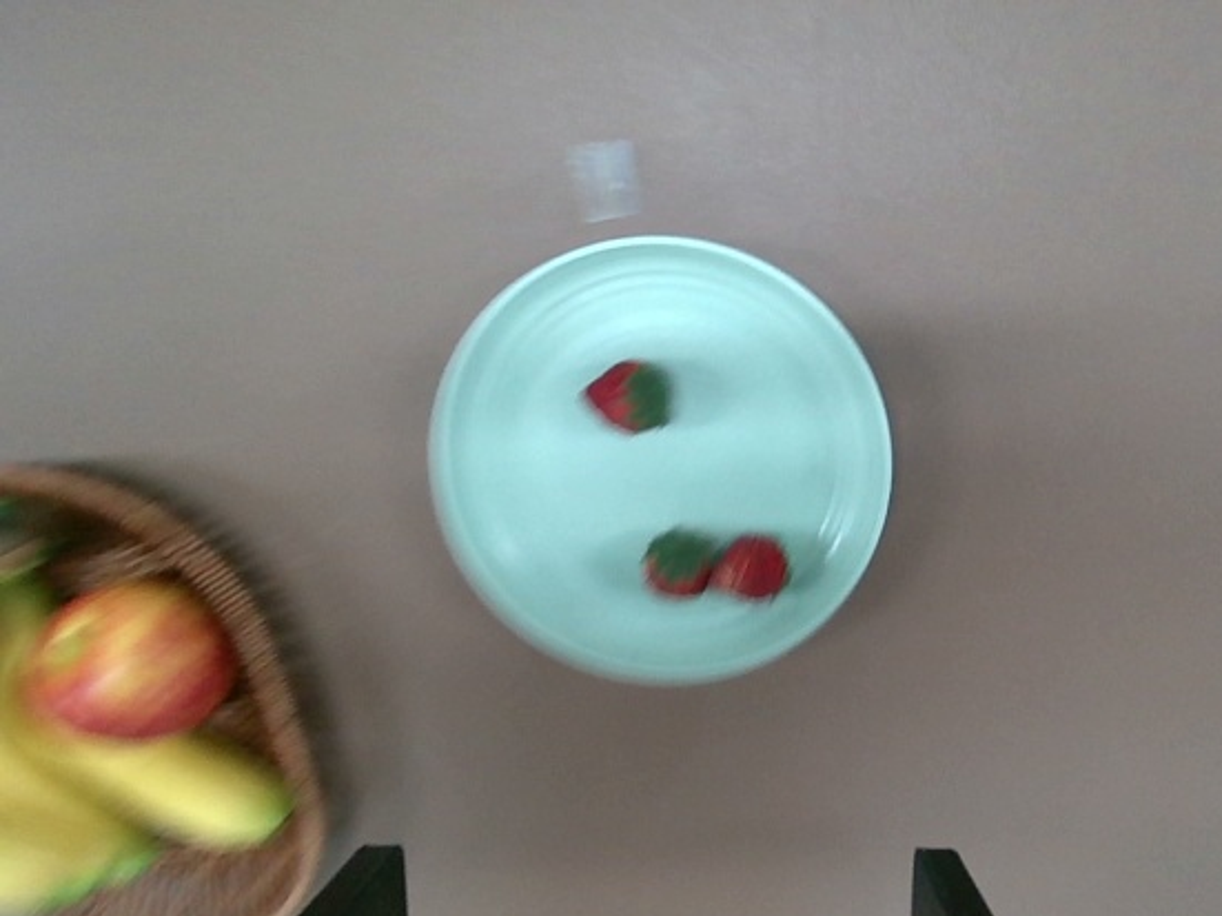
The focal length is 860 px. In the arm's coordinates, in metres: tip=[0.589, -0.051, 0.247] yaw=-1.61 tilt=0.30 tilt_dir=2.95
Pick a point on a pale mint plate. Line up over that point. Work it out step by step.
Pale mint plate: pixel (555, 500)
Spot straight below the gripper: (715, 478)
Gap right in the picture ≈ -0.074 m
Gap up in the picture ≈ -0.009 m
Picture right, in the arm's axes = (cos(yaw), sin(yaw)) = (cos(-1.61), sin(-1.61)) = (-0.039, -0.999)
Picture up, in the arm's axes = (-sin(yaw), cos(yaw)) = (0.999, -0.039)
Move = gap right · picture right + gap up · picture up = -0.074 · (-0.039, -0.999) + (-0.009) · (0.999, -0.039) = (-0.006, 0.074) m
New position = tip + move = (0.589, -0.051) + (-0.006, 0.074) = (0.583, 0.023) m
Length of the move = √((-0.006)² + 0.074²) = 0.074 m
Already lined up (within 0.02 m)? 0.074 ≥ 0.02, so no
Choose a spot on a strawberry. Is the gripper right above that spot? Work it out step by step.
Strawberry: pixel (628, 393)
Spot straight below the gripper: (715, 478)
Gap right in the picture ≈ -0.034 m
Gap up in the picture ≈ 0.044 m
Picture right, in the arm's axes = (cos(yaw), sin(yaw)) = (cos(-1.61), sin(-1.61)) = (-0.039, -0.999)
Picture up, in the arm's axes = (-sin(yaw), cos(yaw)) = (0.999, -0.039)
Move = gap right · picture right + gap up · picture up = -0.034 · (-0.039, -0.999) + 0.044 · (0.999, -0.039) = (0.045, 0.032) m
New position = tip + move = (0.589, -0.051) + (0.045, 0.032) = (0.634, -0.019) m
Length of the move = √(0.045² + 0.032²) = 0.055 m
Lined up (within 0.02 m)? 0.055 ≥ 0.02, so no
